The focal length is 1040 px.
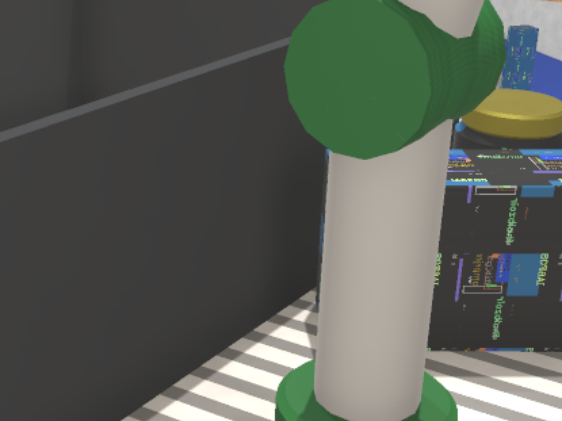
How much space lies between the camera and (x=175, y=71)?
3.124 feet

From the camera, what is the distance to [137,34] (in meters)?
0.964

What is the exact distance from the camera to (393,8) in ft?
1.298

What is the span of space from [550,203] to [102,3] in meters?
0.539

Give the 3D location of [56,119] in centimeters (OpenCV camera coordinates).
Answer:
(-9.6, -3.9, 43.8)

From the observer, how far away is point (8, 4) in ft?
2.994

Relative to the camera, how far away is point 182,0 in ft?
3.031

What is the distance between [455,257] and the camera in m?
0.591

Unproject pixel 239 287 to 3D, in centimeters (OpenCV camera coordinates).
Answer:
(-2.4, 4.4, 59.8)

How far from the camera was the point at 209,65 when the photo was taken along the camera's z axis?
1.742ft

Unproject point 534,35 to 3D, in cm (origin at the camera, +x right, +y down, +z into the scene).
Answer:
(51.8, -35.9, 219.6)

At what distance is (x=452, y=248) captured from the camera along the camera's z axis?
588 millimetres

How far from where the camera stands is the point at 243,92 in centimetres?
55.2
